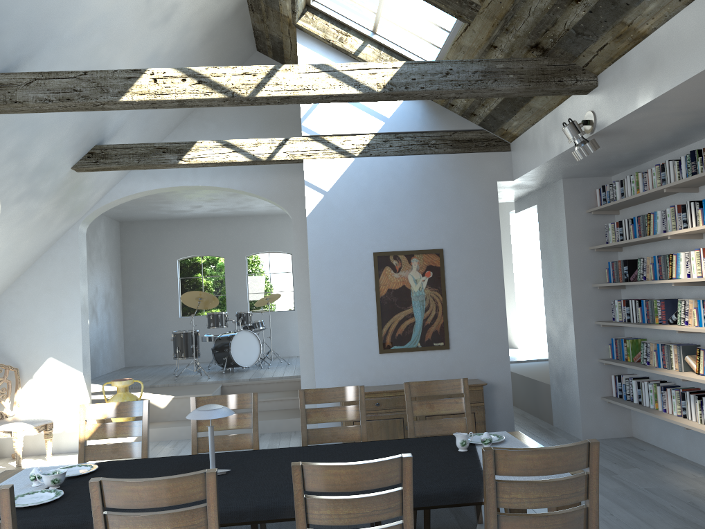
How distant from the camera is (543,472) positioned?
2378mm

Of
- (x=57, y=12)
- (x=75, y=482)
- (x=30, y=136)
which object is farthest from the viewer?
(x=30, y=136)

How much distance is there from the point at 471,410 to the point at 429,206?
6.95 feet

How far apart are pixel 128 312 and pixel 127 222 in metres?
1.83

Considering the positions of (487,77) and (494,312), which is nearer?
(487,77)

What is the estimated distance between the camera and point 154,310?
1246 centimetres

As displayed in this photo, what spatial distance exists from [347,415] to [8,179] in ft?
12.2

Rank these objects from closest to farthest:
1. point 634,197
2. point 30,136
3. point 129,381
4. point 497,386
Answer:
point 30,136 → point 634,197 → point 497,386 → point 129,381

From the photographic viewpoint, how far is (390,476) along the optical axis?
2.35 meters

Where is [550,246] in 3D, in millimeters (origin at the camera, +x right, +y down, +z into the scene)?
(2254, -208, 6978)

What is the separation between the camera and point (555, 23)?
425 cm

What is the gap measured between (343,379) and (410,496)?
3.93m

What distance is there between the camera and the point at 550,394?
721cm

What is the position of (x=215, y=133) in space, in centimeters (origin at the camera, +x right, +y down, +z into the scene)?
(-170, -162, 760)

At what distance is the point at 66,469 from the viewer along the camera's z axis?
3.45 metres

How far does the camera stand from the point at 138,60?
5.63 m

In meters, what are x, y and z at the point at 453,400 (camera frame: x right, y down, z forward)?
(0.72, 0.97, 4.37)

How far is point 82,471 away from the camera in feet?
11.2

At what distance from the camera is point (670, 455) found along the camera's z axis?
5671 mm

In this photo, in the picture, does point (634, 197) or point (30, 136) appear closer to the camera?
point (30, 136)

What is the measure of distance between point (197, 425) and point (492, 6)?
11.9ft

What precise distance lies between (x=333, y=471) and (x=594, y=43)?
349 cm
